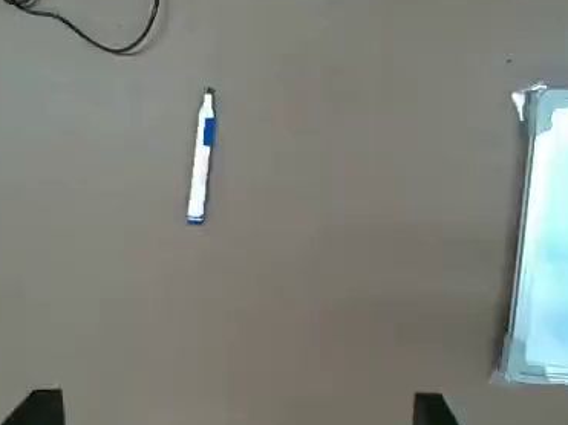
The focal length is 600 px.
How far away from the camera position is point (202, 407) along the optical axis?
2.028 ft

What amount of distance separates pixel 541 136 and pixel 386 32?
185 mm

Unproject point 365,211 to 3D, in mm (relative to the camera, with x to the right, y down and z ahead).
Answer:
(82, -1, 602)

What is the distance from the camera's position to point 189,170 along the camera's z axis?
59.8 centimetres

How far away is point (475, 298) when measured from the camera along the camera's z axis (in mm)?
611

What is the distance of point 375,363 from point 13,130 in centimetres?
44.0

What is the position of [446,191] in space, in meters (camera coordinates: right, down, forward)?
(0.163, -0.021, 0.601)

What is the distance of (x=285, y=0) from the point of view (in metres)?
0.583

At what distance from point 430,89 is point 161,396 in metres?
0.418

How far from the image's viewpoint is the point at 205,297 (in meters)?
0.608

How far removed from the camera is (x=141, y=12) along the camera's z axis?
1.915ft

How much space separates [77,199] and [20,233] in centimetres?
6.9

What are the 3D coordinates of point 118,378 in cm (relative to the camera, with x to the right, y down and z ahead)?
(-17.2, 17.3, 61.5)

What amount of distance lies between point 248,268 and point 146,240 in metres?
0.108

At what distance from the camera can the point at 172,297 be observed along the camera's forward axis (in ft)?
1.996

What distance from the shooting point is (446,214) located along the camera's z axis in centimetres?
60.3

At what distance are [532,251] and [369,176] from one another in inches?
7.08

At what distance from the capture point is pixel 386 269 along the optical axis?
0.607 meters
